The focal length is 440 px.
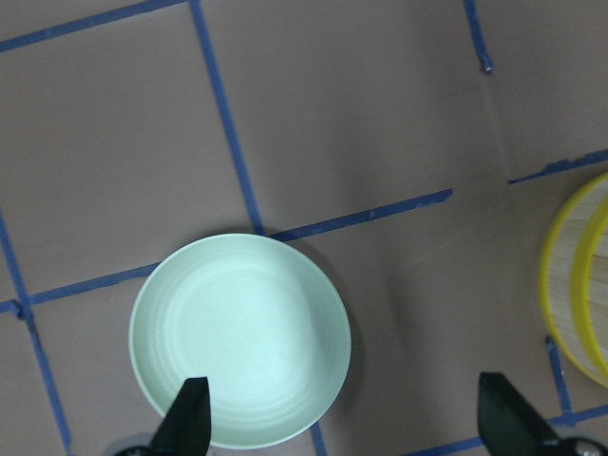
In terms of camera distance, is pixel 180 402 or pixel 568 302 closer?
pixel 180 402

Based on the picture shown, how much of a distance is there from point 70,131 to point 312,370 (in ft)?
1.063

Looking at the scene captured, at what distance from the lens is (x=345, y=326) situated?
40.0 cm

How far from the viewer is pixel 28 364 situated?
0.431m

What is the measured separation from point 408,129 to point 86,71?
309mm

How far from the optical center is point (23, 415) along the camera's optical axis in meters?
0.434

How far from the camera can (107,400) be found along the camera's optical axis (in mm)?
433

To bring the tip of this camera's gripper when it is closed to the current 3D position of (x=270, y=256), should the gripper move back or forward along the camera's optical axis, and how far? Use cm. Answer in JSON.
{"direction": "forward", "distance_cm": 25.0}

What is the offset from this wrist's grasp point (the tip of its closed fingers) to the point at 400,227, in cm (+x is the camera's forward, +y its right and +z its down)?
(25.9, 7.7, -6.0)

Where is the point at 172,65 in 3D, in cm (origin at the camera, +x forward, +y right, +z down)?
(41.5, -12.6, -15.5)

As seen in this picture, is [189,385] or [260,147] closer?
[189,385]

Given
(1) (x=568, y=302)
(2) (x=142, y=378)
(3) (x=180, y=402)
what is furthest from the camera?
(2) (x=142, y=378)

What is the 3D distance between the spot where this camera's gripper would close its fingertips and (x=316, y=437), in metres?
0.309

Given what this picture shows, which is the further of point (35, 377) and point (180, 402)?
point (35, 377)

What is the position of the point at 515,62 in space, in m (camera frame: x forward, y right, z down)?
(0.410, 0.195, -0.156)

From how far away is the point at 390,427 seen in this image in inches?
16.97

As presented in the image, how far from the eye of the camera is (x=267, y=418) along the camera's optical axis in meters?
0.421

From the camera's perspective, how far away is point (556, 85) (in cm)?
41.1

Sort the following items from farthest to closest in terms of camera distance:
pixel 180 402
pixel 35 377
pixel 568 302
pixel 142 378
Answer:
pixel 35 377
pixel 142 378
pixel 568 302
pixel 180 402

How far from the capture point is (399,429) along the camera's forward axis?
43.1 cm

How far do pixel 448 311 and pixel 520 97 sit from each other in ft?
0.696

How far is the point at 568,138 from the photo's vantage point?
41.3 centimetres

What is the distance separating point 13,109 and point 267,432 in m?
0.390

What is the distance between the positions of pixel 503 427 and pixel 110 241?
38.7 centimetres

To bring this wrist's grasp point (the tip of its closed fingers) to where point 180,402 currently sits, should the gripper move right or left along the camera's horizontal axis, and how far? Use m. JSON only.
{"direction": "left", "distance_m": 0.049}

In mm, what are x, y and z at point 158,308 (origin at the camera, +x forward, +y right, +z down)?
(415, -140, 74)

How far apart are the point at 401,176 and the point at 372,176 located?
0.027 meters
